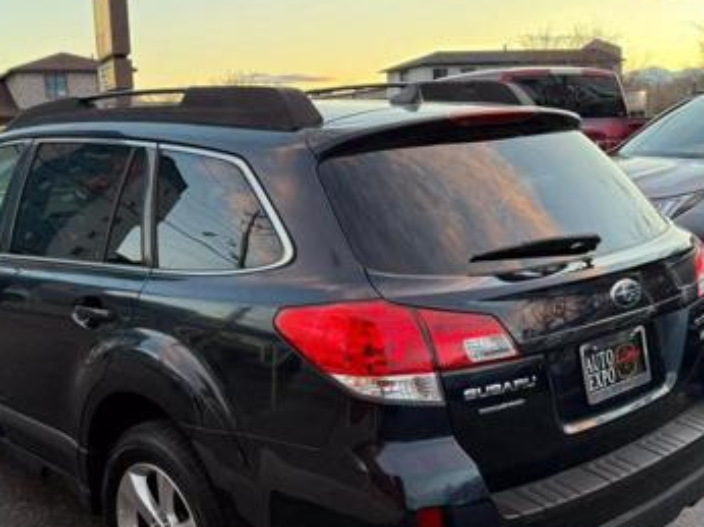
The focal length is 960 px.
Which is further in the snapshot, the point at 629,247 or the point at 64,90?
the point at 64,90

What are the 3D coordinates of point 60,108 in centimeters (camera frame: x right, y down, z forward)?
(-122, -65, 395)

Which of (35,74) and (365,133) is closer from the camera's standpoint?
(365,133)

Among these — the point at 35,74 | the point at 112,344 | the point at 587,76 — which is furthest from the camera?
the point at 35,74

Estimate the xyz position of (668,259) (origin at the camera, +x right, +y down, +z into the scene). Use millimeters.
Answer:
(1010, -9, 3176)

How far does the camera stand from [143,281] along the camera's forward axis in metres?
3.03

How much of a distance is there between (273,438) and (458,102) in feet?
5.07

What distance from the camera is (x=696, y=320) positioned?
3.29 metres

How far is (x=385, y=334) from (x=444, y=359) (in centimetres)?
16

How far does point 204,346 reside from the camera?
109 inches

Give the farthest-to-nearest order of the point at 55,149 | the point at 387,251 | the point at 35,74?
1. the point at 35,74
2. the point at 55,149
3. the point at 387,251

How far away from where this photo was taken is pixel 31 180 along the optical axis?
3.77 metres

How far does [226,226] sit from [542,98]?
35.5ft

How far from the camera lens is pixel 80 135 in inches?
142

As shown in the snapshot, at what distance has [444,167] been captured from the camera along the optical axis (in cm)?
290

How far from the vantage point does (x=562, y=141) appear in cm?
335

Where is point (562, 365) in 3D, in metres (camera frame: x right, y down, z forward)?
(0.58, 0.28, 2.68)

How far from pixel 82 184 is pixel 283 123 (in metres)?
1.02

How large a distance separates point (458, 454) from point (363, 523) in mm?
302

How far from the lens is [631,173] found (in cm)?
741

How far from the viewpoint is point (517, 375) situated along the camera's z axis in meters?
2.56

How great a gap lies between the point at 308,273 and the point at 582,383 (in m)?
0.85

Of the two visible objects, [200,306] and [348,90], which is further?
[348,90]
